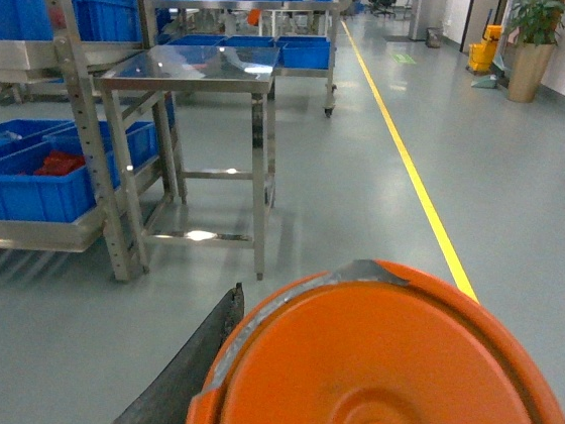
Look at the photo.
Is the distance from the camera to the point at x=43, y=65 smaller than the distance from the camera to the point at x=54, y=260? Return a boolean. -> True
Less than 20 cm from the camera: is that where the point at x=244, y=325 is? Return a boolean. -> True
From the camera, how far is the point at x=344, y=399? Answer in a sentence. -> The distance from the camera to the point at x=344, y=399 comes out to 7.7 cm.
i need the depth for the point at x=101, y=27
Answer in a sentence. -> The camera is separated from the point at x=101, y=27 by 145.5 cm.
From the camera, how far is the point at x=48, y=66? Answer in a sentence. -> In camera coordinates, the point at x=48, y=66 has a depth of 109.1 cm.
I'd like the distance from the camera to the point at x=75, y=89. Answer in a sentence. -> The distance between the lens and the point at x=75, y=89 is 117.3 cm.
